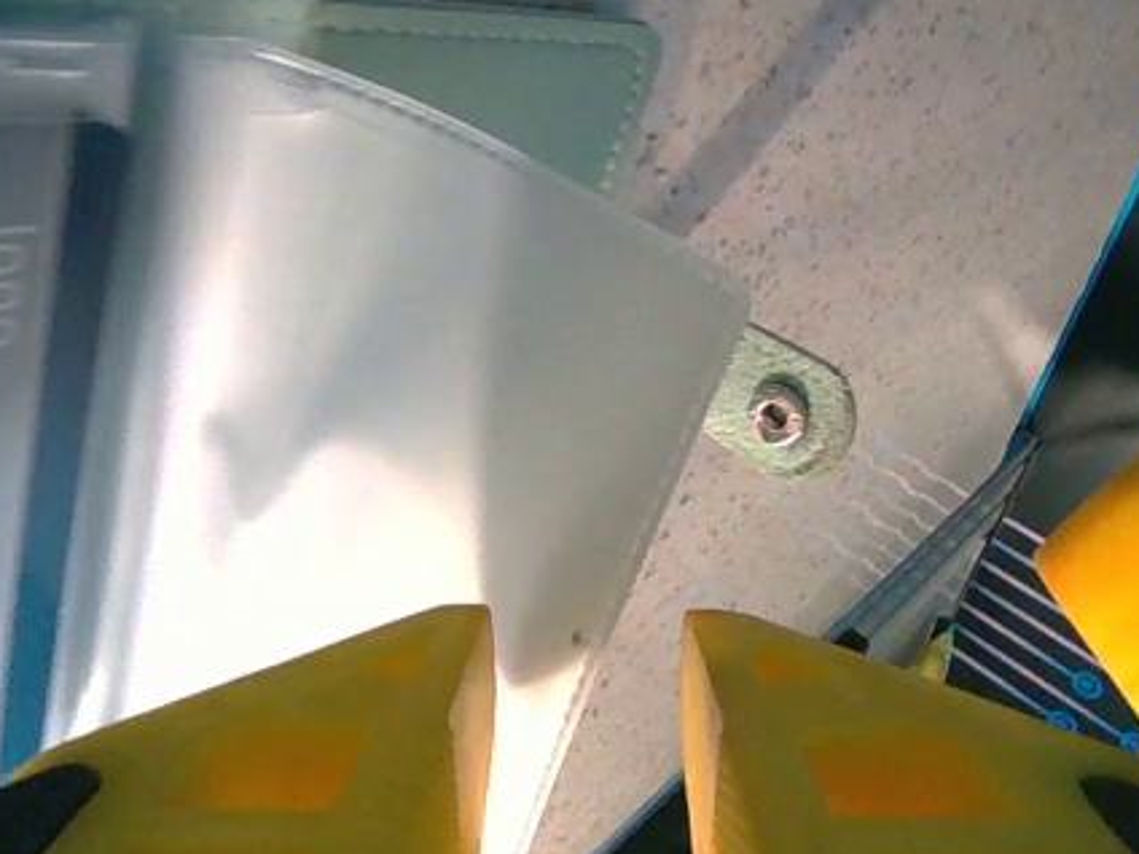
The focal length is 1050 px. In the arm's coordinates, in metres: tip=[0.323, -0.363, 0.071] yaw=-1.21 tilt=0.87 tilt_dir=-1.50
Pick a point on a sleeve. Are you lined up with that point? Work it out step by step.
Sleeve: at (412, 414)
Where the gripper would land if lowered vertically: (586, 661)
Offset right in the image ≈ 0.002 m
Offset up in the image ≈ 0.015 m
Image right, in the arm's axes = (cos(yaw), sin(yaw)) = (cos(-1.21), sin(-1.21)) = (0.353, -0.936)
Image up, in the arm's axes = (-sin(yaw), cos(yaw)) = (0.936, 0.353)
Move = offset right × image right + offset up × image up = 0.002 × (0.353, -0.936) + 0.015 × (0.936, 0.353) = (0.015, 0.003) m
Goal = tip + move = (0.323, -0.363) + (0.015, 0.003) = (0.338, -0.360) m
Length of the move = √(0.015² + 0.003²) = 0.015 m
Lined up (within 0.02 m)? 0.015 < 0.02, so yes
